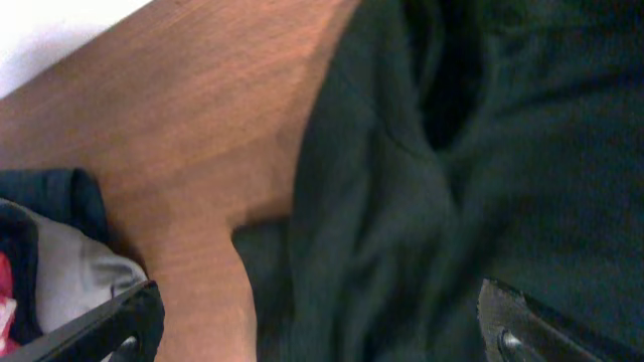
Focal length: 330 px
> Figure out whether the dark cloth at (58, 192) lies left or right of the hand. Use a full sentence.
Horizontally, the dark cloth at (58, 192) is offset from the gripper to the left.
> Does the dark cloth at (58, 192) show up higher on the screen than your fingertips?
Yes.
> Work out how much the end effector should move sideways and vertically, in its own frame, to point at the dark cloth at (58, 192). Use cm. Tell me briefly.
Go 22.0 cm left and 5.5 cm down.
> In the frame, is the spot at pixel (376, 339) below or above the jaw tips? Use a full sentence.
In the frame, the spot at pixel (376, 339) is below the jaw tips.
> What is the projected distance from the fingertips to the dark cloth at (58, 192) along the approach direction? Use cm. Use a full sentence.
Along the tool axis, the dark cloth at (58, 192) sits beyond the tool tip by 16.7 cm.
